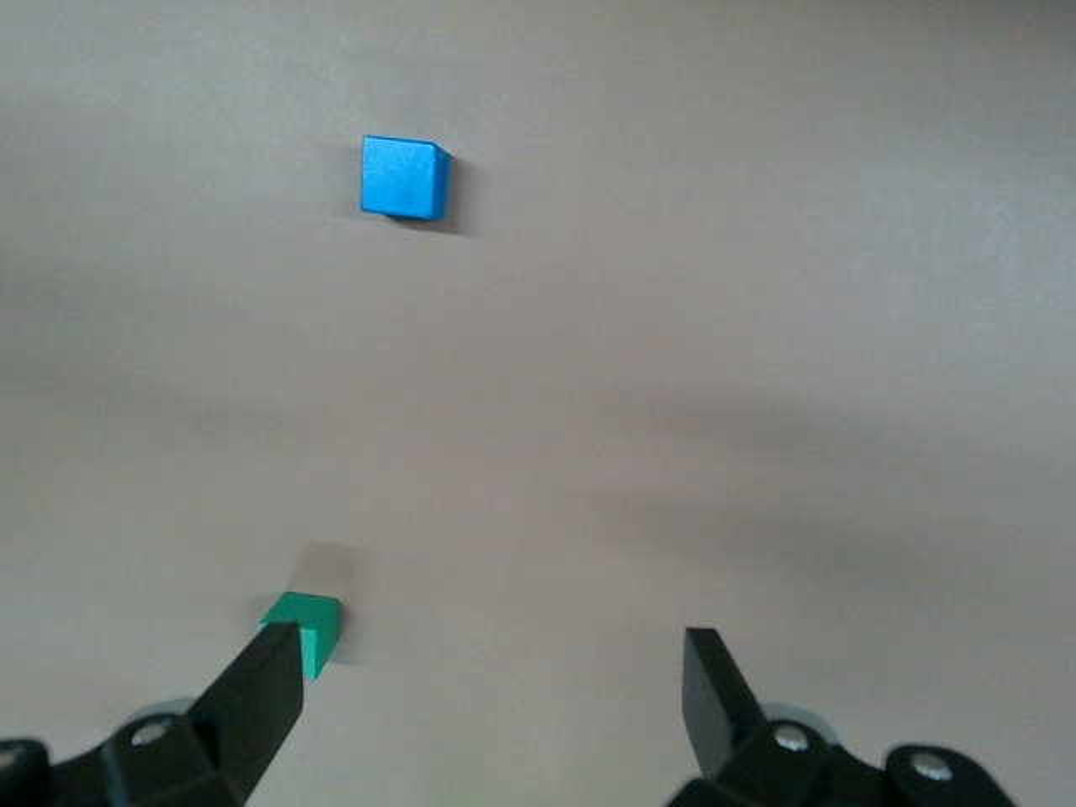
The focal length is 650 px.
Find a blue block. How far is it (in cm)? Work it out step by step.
Location: (406, 172)
Endpoints: (400, 215), (408, 140)
Apparent size = √((408 − 400)² + (215 − 140)²) = 75 px
Physical size ≈ 4.9 cm
Depth = focal length × physical size / apparent size = 650 × 4.9 / 75 = 42.5 cm
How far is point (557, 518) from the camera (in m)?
0.541
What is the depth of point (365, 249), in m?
0.491
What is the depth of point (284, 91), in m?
0.464
